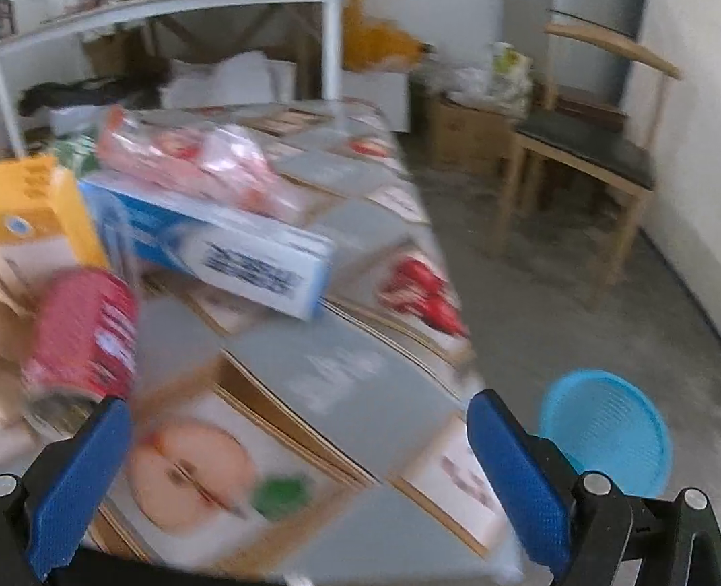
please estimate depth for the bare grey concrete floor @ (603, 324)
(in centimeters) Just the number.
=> 102.7
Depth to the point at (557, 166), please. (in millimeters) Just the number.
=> 1375
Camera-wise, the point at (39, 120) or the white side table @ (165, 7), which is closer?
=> white side table @ (165, 7)
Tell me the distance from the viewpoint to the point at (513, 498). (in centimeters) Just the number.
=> 8.1
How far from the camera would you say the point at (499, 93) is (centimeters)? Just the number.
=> 157.9
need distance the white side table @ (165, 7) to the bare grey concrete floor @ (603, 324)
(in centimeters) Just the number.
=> 145.2
